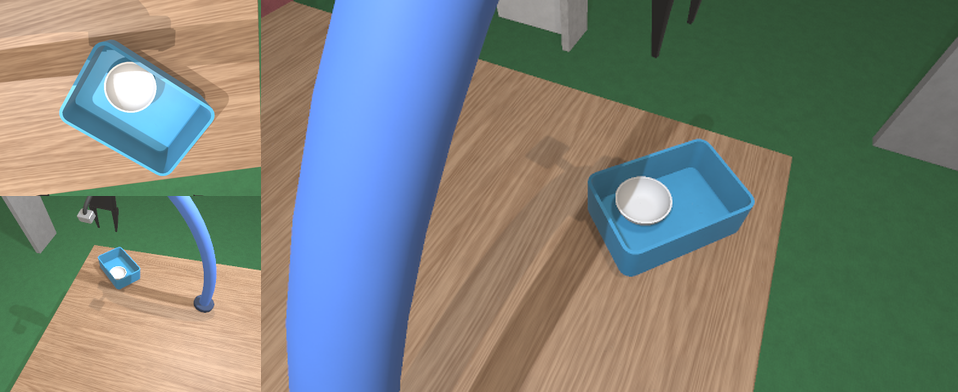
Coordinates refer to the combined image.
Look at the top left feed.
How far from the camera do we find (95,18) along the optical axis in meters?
0.37

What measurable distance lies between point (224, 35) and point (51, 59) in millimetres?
306

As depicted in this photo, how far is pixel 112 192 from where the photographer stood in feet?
5.18

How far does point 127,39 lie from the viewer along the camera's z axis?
375 millimetres

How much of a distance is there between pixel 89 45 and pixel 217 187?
150.0 centimetres

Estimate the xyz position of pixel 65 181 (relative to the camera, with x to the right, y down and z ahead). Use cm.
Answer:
(-14.1, 18.1, 47.5)

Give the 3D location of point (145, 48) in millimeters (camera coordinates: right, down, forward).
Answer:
(27, -86, 378)

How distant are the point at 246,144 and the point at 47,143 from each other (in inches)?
15.78

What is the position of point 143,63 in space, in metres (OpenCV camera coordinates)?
(0.019, -0.051, 0.321)

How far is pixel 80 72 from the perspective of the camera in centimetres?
32.8

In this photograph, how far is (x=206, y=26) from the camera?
359mm

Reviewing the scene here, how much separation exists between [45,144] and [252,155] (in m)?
0.42

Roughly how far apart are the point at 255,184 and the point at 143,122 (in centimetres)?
146.5

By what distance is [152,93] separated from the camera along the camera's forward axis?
0.37 meters

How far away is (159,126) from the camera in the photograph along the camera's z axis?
0.42 metres

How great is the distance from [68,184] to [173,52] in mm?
356

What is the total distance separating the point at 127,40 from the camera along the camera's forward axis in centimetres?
37.5

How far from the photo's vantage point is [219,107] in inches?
15.73
